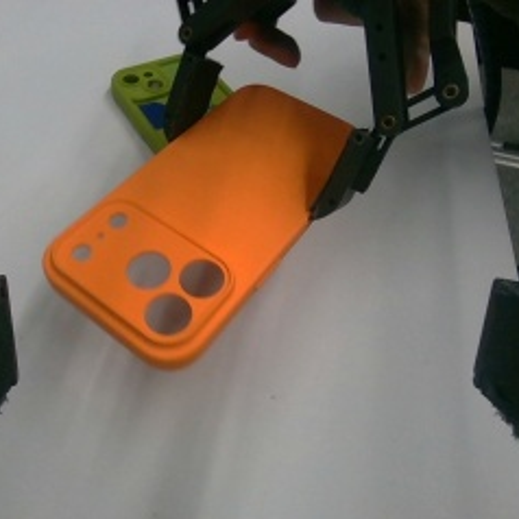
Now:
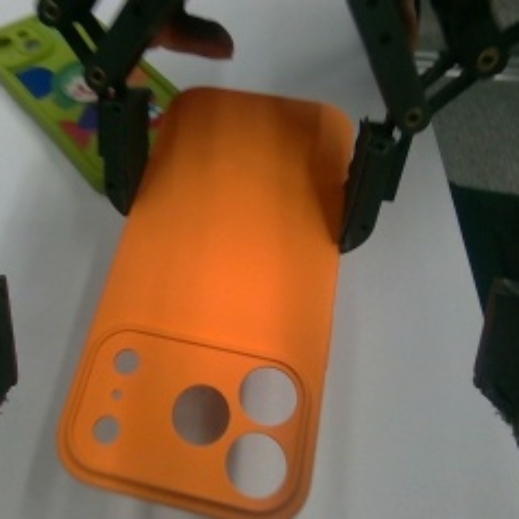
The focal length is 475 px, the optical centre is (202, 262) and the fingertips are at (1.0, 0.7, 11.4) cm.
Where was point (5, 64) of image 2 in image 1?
[132, 97]
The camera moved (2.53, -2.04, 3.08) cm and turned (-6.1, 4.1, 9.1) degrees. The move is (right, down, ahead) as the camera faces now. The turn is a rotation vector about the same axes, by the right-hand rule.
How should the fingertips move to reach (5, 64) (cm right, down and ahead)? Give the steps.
In image 1: (132, 97)
Lens distortion: small
Without the rotation = (132, 97) rotated by (6.1, -4.1, -9.1) degrees = (62, 52)
Parallax in x = 62 − 5 = 57 px
Pixels from centre = 62 − 202 = -140 px
Depth = (focal length × move right − pixels from centre × move ahead) / parallax = (475 × 2.53 − (-140) × 3.08) / 57 = (1201.75 − (-431.2)) / 57 = 1632.95 / 57 = 28.6 cm
Right of the camera ≈ -12.0 cm
Down from the camera ≈ -12.0 cm
From the fingertips = (right, down, depth) − fingertips = (-12.0, -12.0, 28.6) − (1.0, 0.7, 11.4) = (-13.0, -12.7, 17.2) cm
Would the fingertips close on that exact spot? no
